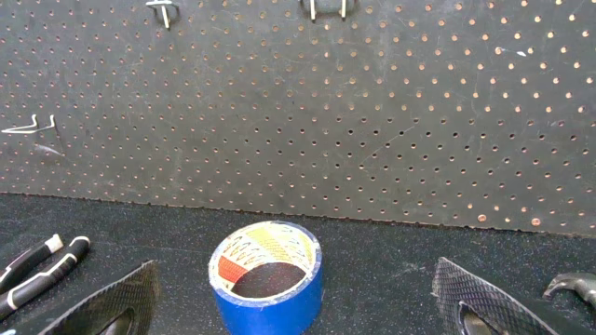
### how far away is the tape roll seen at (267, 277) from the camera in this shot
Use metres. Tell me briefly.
Somewhere near 0.290 m.

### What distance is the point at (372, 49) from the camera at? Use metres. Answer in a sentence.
The point at (372, 49) sits about 0.286 m away.

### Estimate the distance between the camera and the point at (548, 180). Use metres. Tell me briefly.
0.297 m or so.

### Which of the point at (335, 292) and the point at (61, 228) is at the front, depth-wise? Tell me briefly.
Should be the point at (335, 292).

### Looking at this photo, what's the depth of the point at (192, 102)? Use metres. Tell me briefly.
Somewhere near 0.342 m.

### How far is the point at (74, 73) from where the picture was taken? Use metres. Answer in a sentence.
The depth is 0.357 m.

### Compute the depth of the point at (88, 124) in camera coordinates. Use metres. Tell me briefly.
Depth: 0.380 m.

